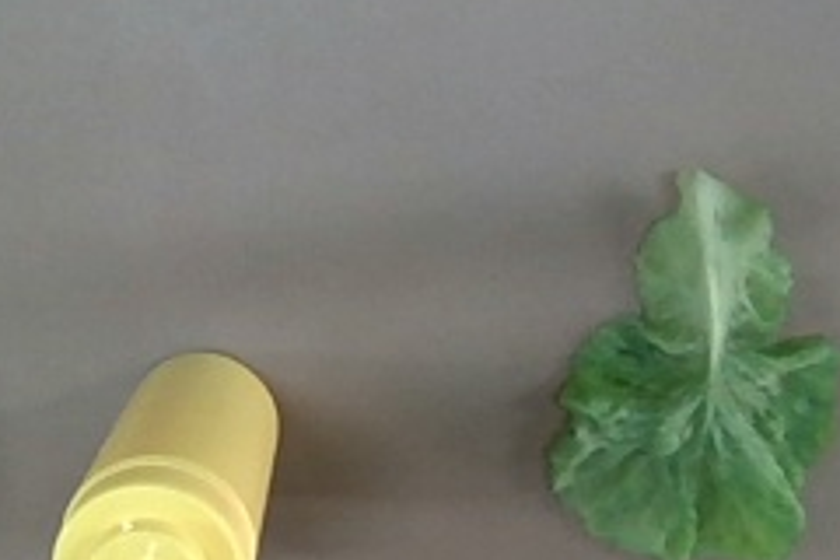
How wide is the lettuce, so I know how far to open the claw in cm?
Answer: 10.9cm
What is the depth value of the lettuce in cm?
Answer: 56.0cm
